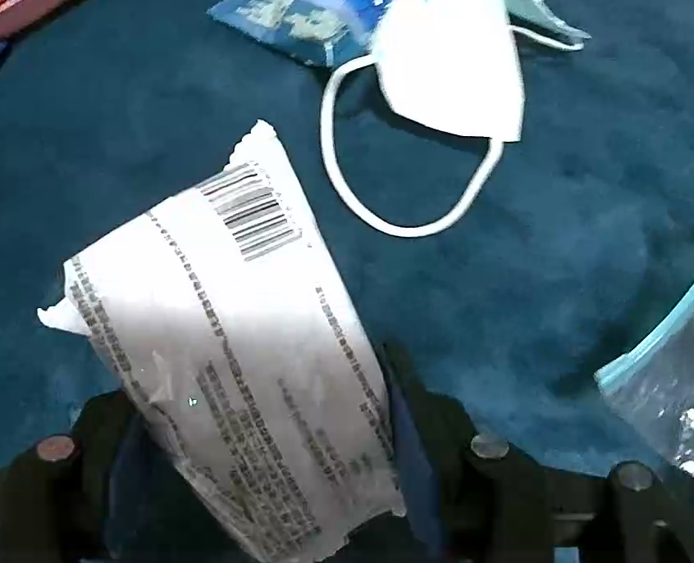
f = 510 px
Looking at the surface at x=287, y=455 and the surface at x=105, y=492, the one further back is the surface at x=287, y=455.
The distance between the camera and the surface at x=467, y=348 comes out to 18.9 centimetres.
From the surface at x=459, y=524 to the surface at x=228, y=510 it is 4.9 centimetres.
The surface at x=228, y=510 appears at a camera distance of 9.5 centimetres.
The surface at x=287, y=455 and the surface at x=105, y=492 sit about 3.9 centimetres from each other.
